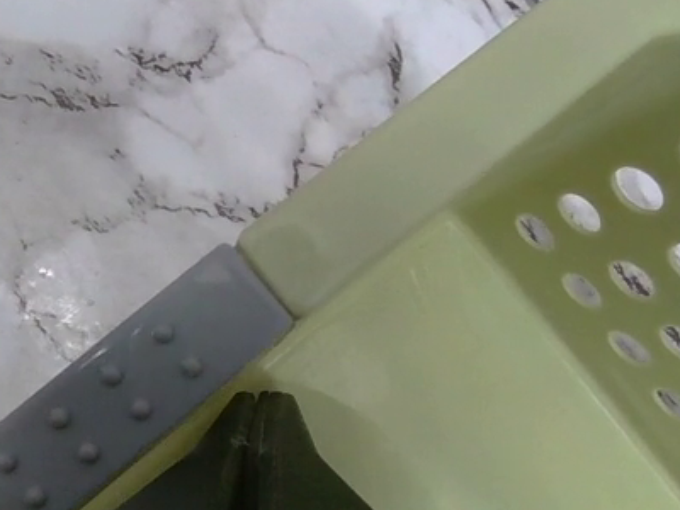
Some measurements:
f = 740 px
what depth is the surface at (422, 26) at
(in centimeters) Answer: 17.2 cm.
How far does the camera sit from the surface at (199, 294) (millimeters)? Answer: 76 mm.
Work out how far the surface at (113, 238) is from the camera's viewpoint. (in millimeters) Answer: The surface at (113, 238) sits about 150 mm away.
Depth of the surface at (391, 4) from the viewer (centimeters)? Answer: Roughly 17.1 cm.
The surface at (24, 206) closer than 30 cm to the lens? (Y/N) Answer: Y
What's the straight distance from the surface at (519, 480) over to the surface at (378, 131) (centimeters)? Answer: About 10.6 cm apart.
